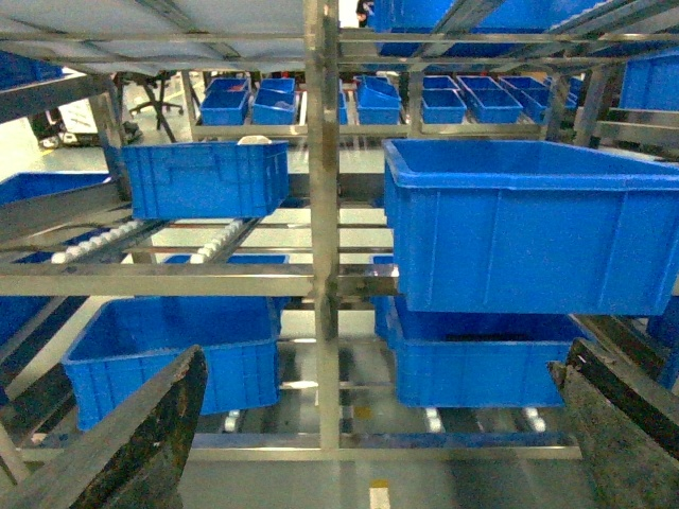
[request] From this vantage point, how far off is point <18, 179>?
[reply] Approx. 52.3 inches
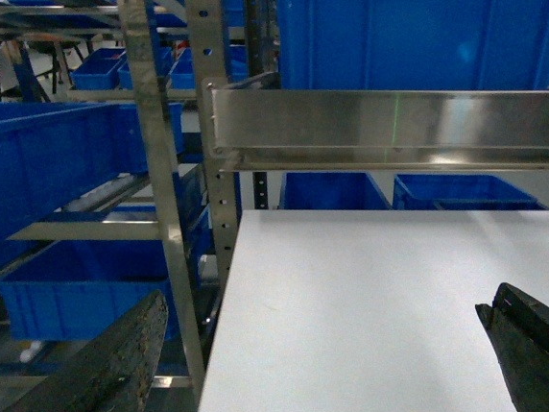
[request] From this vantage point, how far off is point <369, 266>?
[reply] Approx. 18.3 inches
